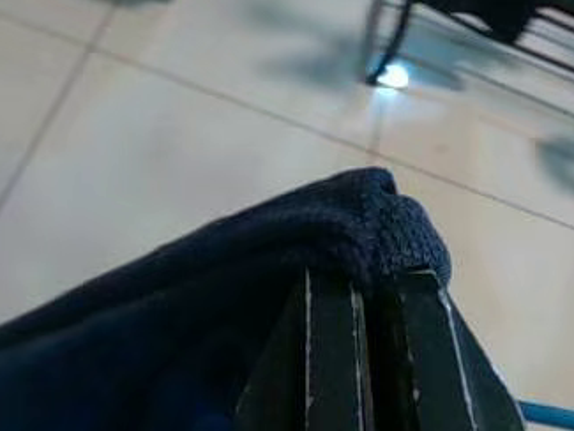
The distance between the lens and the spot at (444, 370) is 7.8 cm.
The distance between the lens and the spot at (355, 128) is 127.8 cm.
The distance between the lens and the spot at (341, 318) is 8.5 cm.
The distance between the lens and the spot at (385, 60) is 129.6 cm.
